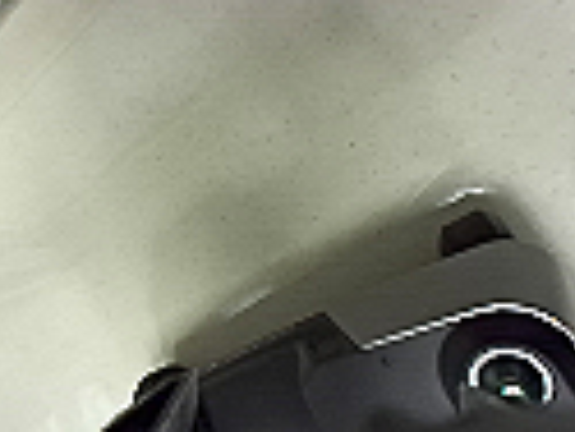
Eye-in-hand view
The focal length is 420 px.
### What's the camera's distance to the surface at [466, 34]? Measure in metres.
0.548 m

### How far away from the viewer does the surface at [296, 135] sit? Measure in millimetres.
645 mm

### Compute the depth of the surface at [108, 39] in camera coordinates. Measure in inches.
28.9 in

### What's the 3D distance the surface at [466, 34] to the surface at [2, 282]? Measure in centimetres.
107.7 cm

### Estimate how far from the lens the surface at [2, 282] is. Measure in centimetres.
96.0 cm

